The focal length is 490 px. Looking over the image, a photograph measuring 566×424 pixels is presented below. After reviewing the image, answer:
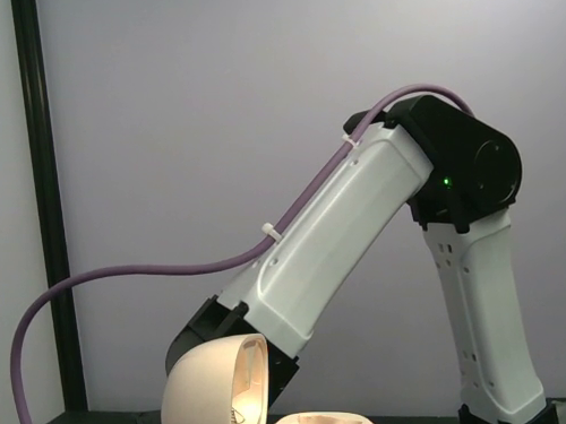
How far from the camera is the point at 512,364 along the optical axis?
1.360ft

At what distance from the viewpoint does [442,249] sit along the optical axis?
0.417 metres

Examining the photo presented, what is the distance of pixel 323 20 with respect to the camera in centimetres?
78.3

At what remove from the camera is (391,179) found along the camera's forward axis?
35.4cm

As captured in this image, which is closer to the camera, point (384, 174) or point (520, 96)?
point (384, 174)

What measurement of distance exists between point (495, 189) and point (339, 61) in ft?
1.532

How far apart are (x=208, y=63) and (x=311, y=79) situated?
182mm

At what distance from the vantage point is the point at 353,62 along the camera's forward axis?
0.772 metres

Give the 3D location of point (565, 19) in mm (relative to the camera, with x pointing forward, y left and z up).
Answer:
(679, -408, 278)

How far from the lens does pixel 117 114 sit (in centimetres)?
90.4

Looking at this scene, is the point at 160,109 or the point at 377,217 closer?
the point at 377,217

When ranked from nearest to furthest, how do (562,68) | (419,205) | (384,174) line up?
(384,174) < (419,205) < (562,68)

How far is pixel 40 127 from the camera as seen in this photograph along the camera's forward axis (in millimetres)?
934

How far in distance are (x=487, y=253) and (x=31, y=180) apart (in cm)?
82.7

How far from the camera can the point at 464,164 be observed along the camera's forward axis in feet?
1.188

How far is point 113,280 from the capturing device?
92.5 centimetres

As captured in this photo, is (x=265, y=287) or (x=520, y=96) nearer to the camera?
(x=265, y=287)

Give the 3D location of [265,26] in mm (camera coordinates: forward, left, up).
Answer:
(812, 27, 303)

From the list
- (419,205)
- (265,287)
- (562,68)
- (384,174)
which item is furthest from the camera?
(562,68)

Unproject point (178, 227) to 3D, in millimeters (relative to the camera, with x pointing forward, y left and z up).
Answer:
(879, 181, -28)

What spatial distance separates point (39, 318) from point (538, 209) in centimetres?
86.5

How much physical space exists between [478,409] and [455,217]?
193 millimetres

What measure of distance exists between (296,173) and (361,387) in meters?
0.369
